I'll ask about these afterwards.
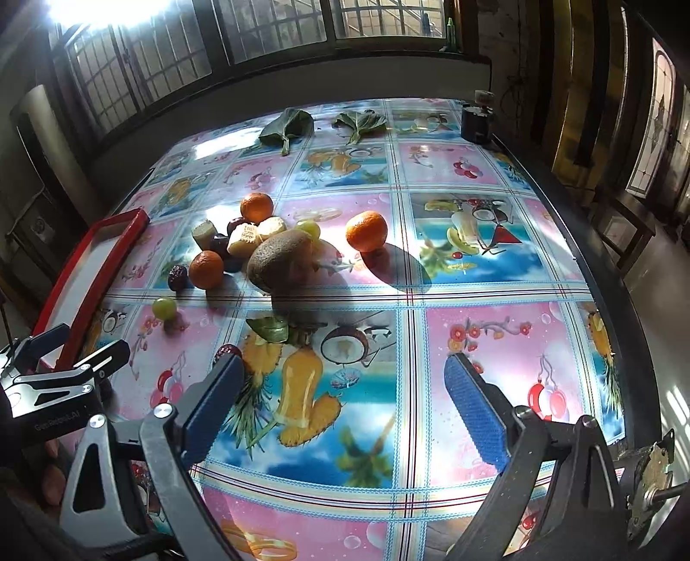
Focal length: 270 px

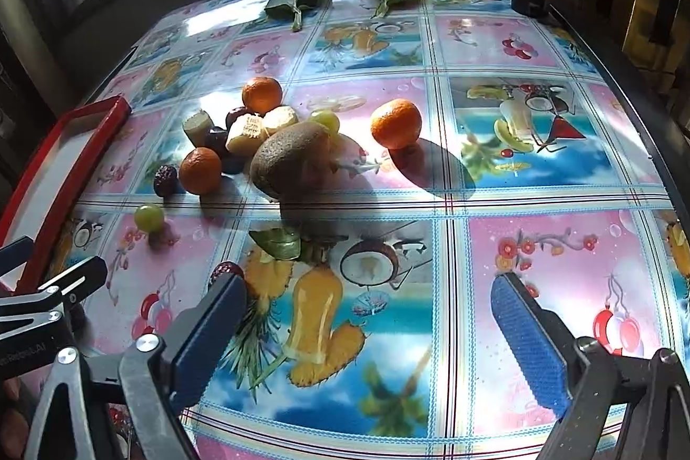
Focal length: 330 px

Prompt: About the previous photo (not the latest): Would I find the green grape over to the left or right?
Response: left

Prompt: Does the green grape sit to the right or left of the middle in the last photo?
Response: left

